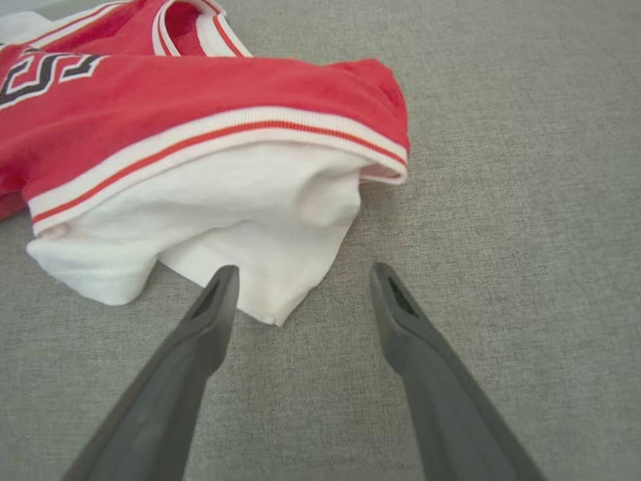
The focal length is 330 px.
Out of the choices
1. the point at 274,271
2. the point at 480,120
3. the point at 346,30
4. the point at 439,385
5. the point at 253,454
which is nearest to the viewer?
the point at 439,385

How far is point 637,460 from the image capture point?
10.3cm

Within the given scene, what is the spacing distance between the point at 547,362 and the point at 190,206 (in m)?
0.145

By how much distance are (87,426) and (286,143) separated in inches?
5.28

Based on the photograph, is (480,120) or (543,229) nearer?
(543,229)

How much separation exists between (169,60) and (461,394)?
0.573 ft

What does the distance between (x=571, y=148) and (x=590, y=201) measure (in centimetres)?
2.9

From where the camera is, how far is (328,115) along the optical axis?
0.379 ft

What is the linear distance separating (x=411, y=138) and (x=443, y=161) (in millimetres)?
20

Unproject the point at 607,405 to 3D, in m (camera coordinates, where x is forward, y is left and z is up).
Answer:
(0.110, -0.104, -0.059)

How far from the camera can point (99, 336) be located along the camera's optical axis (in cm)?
13.8

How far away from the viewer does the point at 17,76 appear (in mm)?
168

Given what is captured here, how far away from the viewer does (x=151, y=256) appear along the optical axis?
135mm

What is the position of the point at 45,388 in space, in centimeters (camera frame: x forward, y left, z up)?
(12.9, 11.7, -6.3)

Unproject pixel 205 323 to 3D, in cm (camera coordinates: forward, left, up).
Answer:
(8.4, 3.0, -2.2)

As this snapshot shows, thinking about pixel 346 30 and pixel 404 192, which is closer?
pixel 404 192

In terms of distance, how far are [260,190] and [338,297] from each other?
0.176 feet

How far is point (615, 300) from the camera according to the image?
123mm

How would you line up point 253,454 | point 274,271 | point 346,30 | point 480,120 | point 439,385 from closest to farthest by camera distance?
point 439,385 < point 253,454 < point 274,271 < point 480,120 < point 346,30

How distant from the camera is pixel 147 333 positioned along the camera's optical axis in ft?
0.447

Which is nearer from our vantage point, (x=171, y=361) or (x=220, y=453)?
(x=171, y=361)

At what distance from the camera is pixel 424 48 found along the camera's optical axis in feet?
0.651

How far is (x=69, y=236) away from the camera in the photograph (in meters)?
0.134
